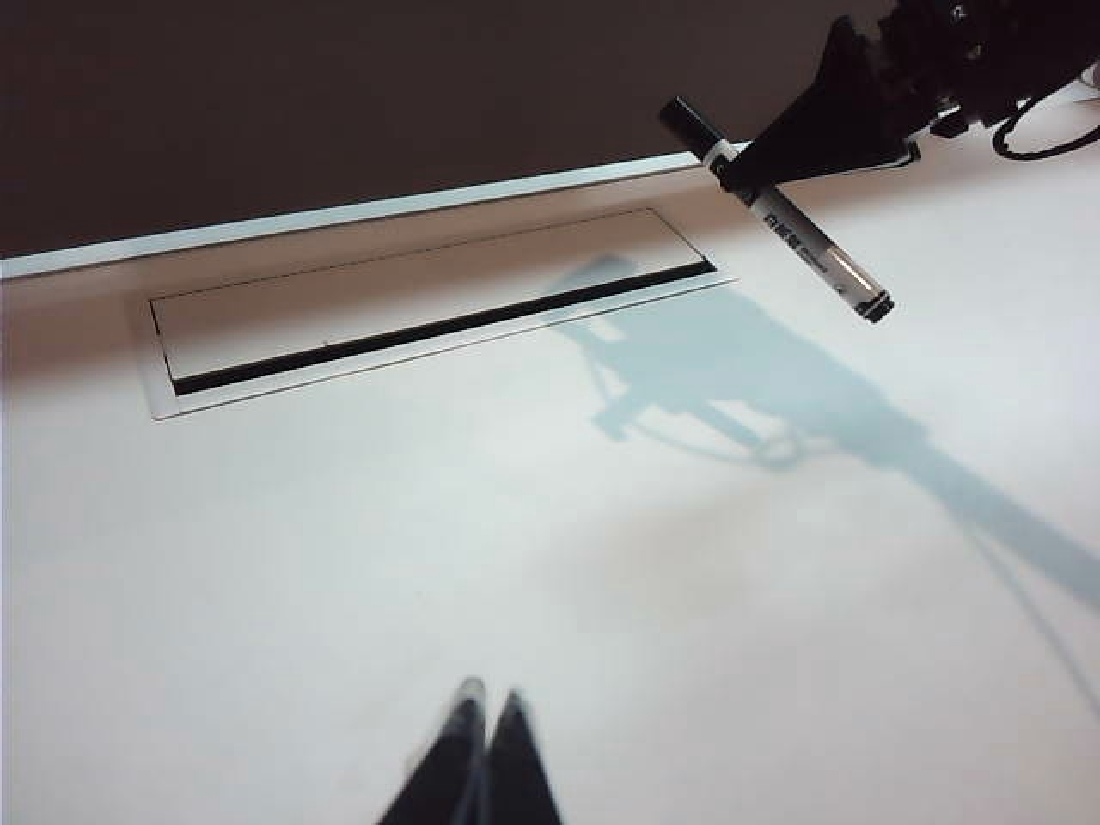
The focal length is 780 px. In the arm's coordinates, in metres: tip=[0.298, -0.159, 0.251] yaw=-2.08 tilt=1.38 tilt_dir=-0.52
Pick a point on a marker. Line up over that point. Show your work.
Marker: pixel (765, 201)
Spot straight below the gripper: below the picture
Error right in the picture ≈ 0.105 m
Error up in the picture ≈ 0.300 m
Picture right, in the arm's axes = (cos(yaw), sin(yaw)) = (cos(-2.08), sin(-2.08)) = (-0.487, -0.873)
Picture up, in the arm's axes = (-sin(yaw), cos(yaw)) = (0.873, -0.487)
Move = error right × picture right + error up × picture up = 0.105 × (-0.487, -0.873) + 0.300 × (0.873, -0.487) = (0.211, -0.238) m
New position = tip + move = (0.298, -0.159) + (0.211, -0.238) = (0.509, -0.397) m
Distance to move = √(0.211² + (-0.238)²) = 0.318 m
Already lined up (within 0.02 m)? 0.318 ≥ 0.02, so no
